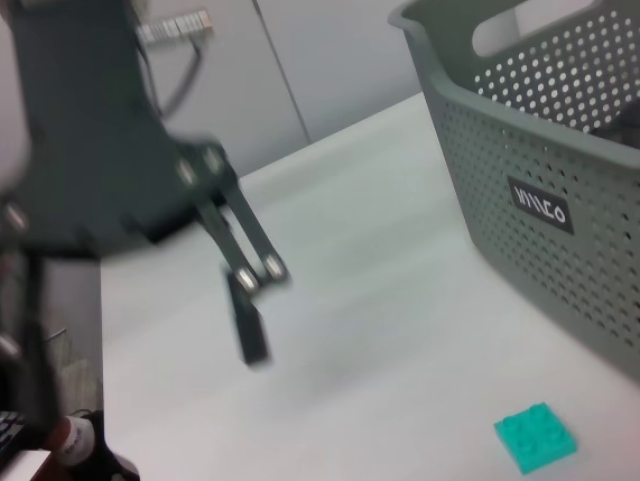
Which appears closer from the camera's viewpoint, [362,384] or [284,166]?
[362,384]

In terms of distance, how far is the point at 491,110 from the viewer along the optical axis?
1.180 feet

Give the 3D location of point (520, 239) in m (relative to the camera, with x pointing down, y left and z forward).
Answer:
(-0.001, -0.124, 0.422)

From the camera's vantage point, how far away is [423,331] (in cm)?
48.4

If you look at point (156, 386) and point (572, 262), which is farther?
point (156, 386)

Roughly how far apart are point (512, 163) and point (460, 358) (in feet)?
0.460

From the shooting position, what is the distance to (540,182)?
35.9cm

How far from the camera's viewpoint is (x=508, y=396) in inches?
16.07

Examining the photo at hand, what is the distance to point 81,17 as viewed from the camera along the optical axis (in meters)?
0.310

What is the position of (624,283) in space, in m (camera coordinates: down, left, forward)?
(0.021, -0.147, 0.330)

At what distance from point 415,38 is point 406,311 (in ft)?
0.654

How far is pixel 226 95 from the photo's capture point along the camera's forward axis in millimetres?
864

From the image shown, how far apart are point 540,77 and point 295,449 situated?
0.336 metres

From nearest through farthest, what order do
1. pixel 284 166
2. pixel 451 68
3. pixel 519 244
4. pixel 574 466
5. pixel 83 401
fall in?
pixel 574 466 → pixel 519 244 → pixel 451 68 → pixel 284 166 → pixel 83 401

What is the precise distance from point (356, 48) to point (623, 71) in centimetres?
41.0

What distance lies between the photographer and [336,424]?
17.33 inches

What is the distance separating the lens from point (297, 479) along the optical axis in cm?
41.4

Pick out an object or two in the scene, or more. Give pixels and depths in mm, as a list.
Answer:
- black label (540,203): 369 mm
- teal block (534,437): 367 mm
